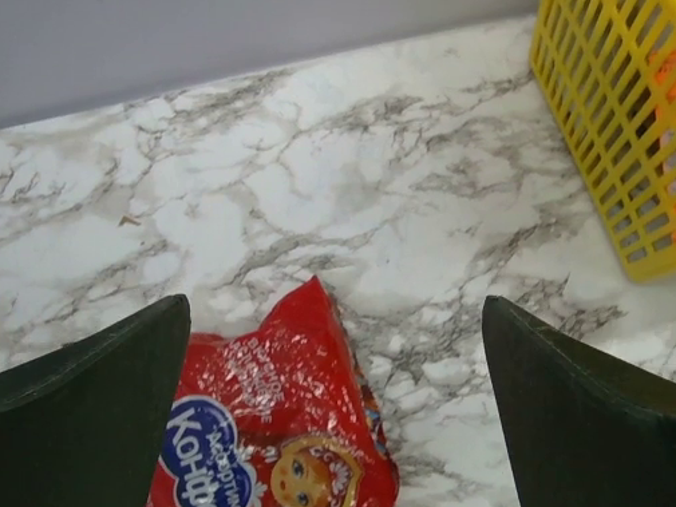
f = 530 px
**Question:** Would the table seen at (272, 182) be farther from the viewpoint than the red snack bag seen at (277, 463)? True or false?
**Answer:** true

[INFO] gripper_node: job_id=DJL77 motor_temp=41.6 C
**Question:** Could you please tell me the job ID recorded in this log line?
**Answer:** The job ID is DJL77.

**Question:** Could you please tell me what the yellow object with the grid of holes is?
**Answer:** A plastic basket

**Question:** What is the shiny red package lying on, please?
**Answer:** A marble-patterned surface

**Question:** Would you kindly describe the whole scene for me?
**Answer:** A red candy bag with Cyrillic lettering and a doll-like face lies on a white and grey marble-patterned surface. A yellow plastic basket with something orange inside stands at the upper right, and a plain grey surface runs along the back. Two dark gripper fingers reach in from the left and right.

